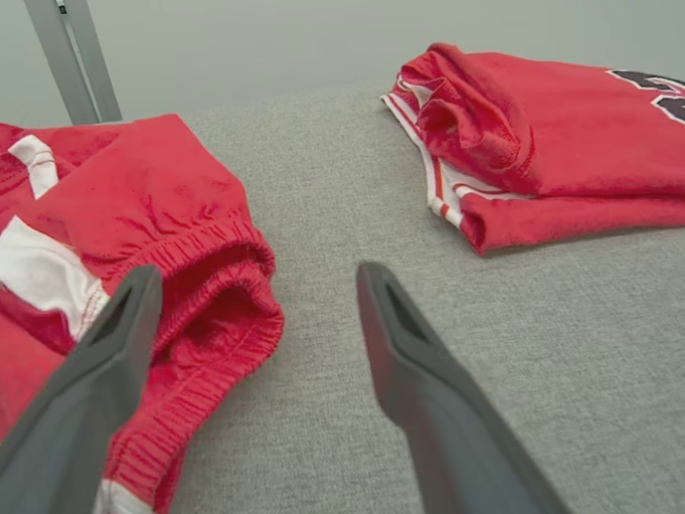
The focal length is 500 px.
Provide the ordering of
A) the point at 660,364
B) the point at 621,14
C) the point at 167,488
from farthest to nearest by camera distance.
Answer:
the point at 621,14, the point at 660,364, the point at 167,488

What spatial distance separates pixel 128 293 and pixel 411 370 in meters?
0.055

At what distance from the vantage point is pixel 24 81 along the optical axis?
2.042 feet

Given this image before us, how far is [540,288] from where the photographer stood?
9.25 inches

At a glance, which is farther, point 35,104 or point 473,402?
point 35,104

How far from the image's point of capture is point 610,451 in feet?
0.599

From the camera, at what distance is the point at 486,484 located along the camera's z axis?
0.067 metres

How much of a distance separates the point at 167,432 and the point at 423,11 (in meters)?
0.679

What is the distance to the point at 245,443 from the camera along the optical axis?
0.579 feet

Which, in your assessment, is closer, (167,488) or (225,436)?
(167,488)

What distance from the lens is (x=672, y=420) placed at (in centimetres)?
19.2

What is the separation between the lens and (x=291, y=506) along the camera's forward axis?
16.3cm

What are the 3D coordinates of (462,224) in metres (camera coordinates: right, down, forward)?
(0.055, -0.015, 0.250)

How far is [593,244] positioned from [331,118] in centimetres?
19.6

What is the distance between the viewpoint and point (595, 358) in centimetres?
20.9

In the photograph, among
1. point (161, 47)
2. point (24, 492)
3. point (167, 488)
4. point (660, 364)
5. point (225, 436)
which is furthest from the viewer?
point (161, 47)

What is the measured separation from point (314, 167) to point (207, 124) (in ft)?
0.383

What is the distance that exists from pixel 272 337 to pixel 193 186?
0.071 metres

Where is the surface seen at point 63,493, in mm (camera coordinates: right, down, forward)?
(-35, 31, 59)

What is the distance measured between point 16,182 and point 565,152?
28.2 cm

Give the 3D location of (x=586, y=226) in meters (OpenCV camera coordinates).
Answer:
(0.111, -0.014, 0.256)

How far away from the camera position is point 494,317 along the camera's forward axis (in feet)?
0.727

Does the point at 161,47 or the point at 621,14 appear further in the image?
the point at 621,14
